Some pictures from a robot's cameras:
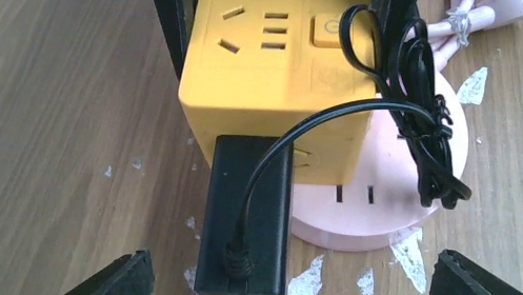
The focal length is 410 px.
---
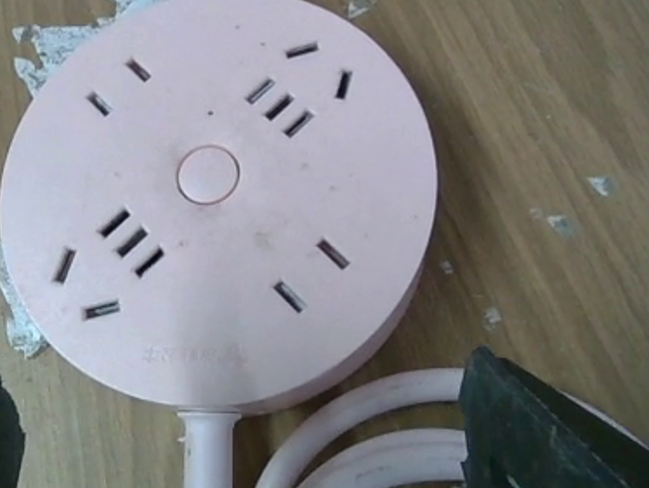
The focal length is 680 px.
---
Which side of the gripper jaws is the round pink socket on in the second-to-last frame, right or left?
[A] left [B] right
B

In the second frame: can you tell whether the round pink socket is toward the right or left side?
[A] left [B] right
A

